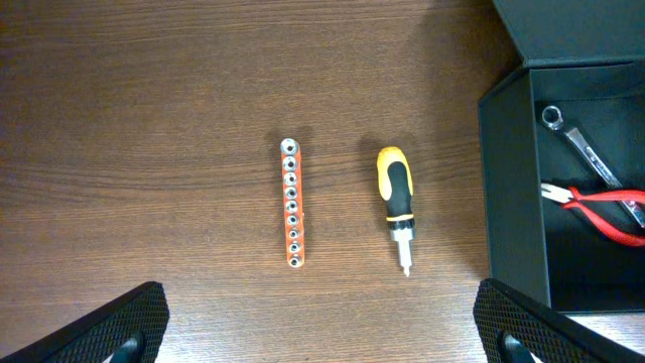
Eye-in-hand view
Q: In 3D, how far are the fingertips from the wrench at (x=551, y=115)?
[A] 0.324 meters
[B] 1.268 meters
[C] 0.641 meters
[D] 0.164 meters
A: A
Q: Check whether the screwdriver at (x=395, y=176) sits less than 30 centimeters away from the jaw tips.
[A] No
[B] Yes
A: B
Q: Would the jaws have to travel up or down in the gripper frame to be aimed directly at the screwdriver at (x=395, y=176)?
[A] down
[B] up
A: A
